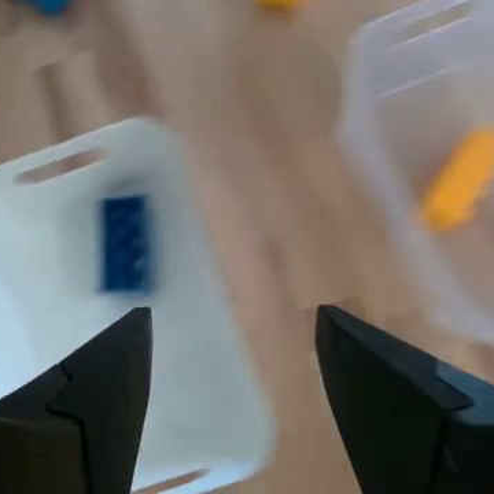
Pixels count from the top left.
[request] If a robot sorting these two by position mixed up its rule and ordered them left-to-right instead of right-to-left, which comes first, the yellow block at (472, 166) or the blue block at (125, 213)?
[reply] the blue block
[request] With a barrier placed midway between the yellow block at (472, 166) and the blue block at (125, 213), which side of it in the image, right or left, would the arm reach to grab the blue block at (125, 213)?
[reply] left
